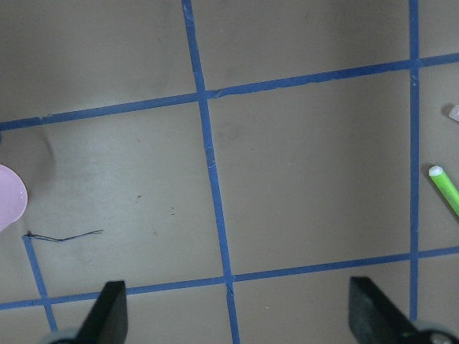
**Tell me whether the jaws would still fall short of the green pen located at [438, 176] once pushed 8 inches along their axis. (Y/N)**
Y

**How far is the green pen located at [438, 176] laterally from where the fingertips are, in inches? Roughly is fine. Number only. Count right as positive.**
10

